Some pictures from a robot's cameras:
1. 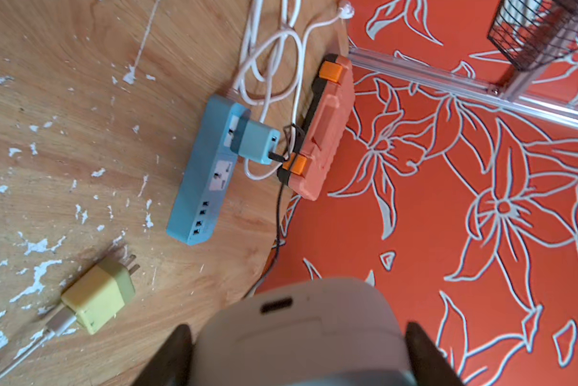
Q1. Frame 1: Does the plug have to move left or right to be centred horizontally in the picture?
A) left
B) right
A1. B) right

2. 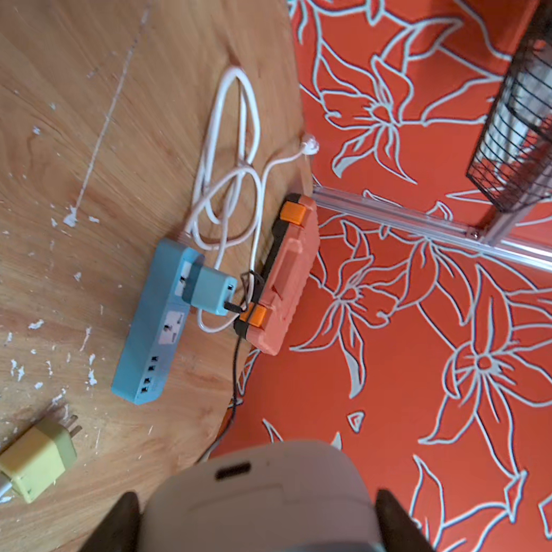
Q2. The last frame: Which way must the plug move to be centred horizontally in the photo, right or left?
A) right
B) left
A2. A) right

